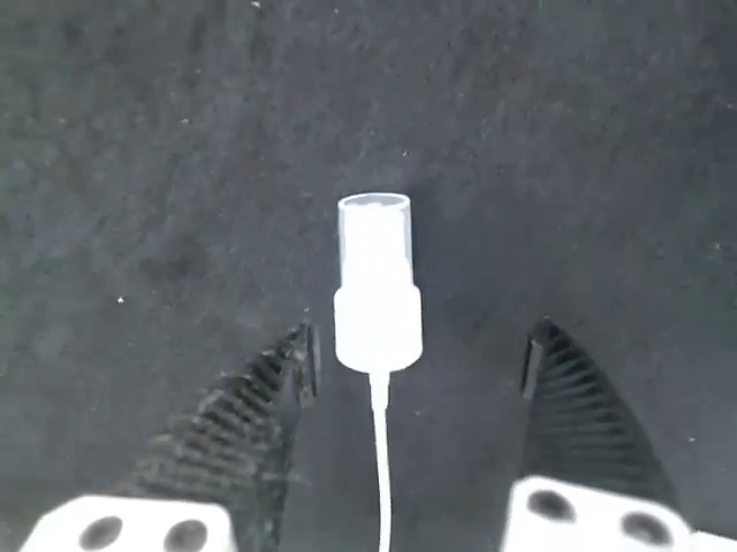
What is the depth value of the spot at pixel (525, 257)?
0.148 meters
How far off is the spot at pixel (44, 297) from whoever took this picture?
0.140 meters
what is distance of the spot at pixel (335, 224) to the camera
0.139 meters
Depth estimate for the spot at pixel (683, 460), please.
0.182 meters
